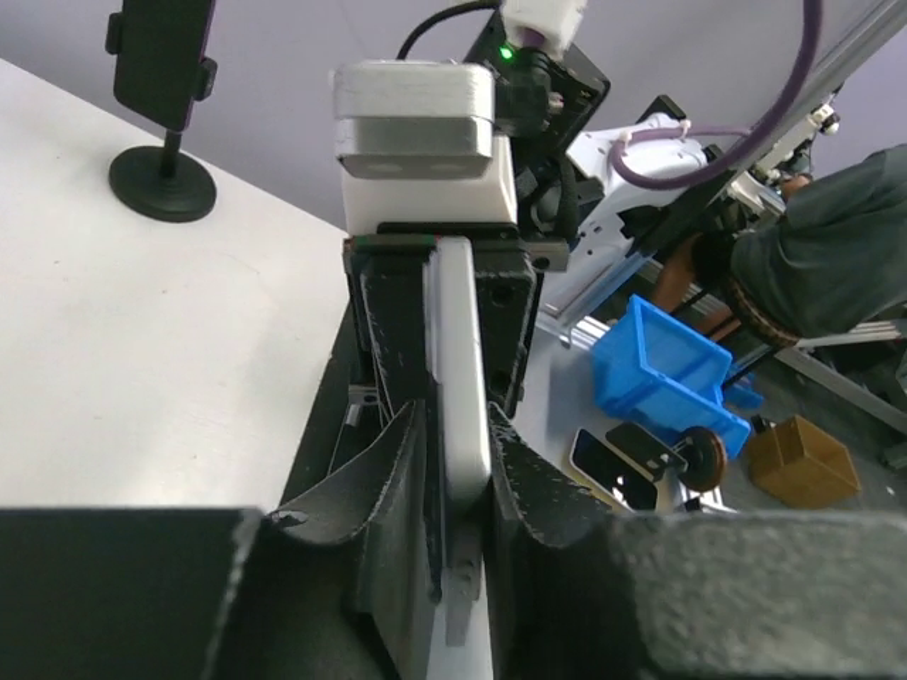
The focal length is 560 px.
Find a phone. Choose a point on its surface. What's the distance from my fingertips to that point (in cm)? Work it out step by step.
Where the fingertips would meet: at (450, 413), depth ≈ 14.9 cm
Phone: at (162, 34), depth ≈ 47.7 cm
Ahead = object depth − fingertip depth = 47.7 − 14.9 = 32.8 cm
Right of the fingertips ≈ -25.4 cm
Down from the fingertips ≈ -29.0 cm
Distance = √(ahead² + right² + down²) = √(32.8² + (-25.4)² + (-29.0)²) = 50.6 cm
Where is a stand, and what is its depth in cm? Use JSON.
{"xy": [165, 184], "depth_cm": 62.6}
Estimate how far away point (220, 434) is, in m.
0.513
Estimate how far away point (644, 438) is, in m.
0.755
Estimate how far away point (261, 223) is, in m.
0.690
